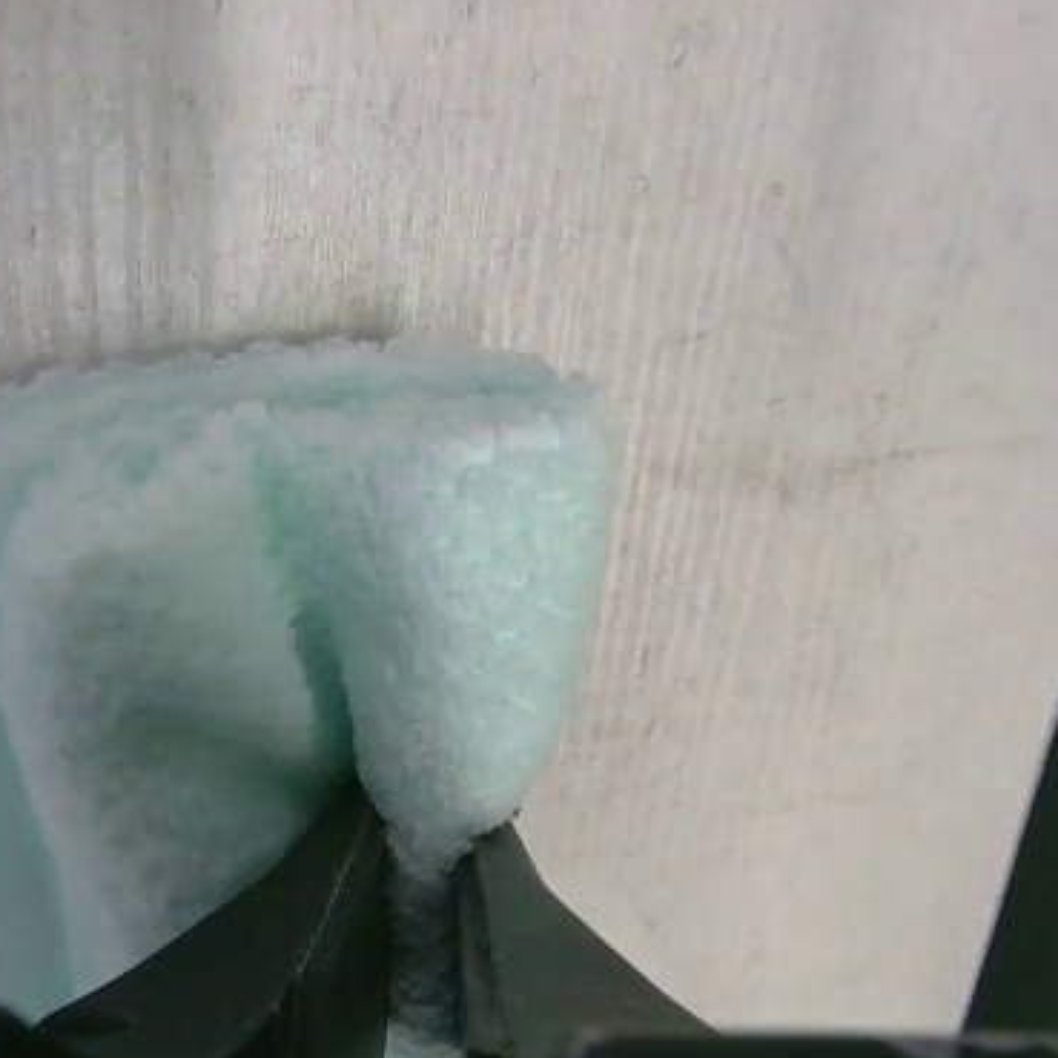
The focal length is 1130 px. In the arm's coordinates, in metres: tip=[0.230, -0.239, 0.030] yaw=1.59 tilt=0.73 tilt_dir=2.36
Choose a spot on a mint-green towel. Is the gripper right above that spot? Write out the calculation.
Mint-green towel: at (127, 606)
Going straight down, the gripper lands at: (358, 761)
Gap right in the picture ≈ -0.037 m
Gap up in the picture ≈ 0.037 m
Picture right, in the arm's axes = (cos(yaw), sin(yaw)) = (cos(1.59), sin(1.59)) = (-0.019, 1.000)
Picture up, in the arm's axes = (-sin(yaw), cos(yaw)) = (-1.000, -0.019)
Move = gap right × picture right + gap up × picture up = -0.037 × (-0.019, 1.000) + 0.037 × (-1.000, -0.019) = (-0.036, -0.038) m
Target = tip + move = (0.230, -0.239) + (-0.036, -0.038) = (0.194, -0.277) m
Distance to move = √((-0.036)² + (-0.038)²) = 0.052 m
Lined up (within 0.02 m)? 0.052 ≥ 0.02, so no
